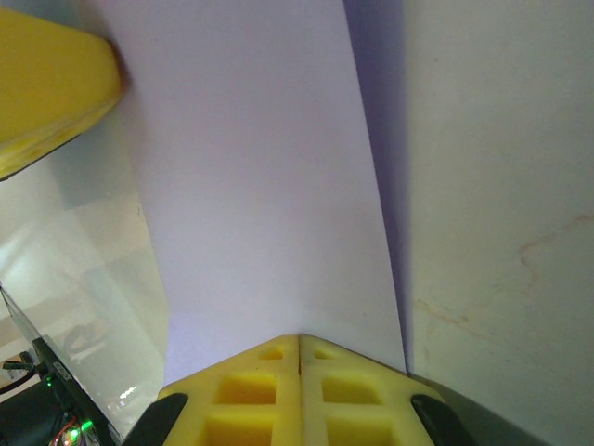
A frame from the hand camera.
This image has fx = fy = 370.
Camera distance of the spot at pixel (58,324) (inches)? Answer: Approximately 13.6 in
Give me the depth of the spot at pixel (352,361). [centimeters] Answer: Approximately 7.5 cm
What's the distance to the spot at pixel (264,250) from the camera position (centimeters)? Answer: Approximately 9.2 cm
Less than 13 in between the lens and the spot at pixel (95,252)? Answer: Yes
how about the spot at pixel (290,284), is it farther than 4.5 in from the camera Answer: No
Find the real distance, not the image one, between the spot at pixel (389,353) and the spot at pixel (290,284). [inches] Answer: Approximately 1.1 in
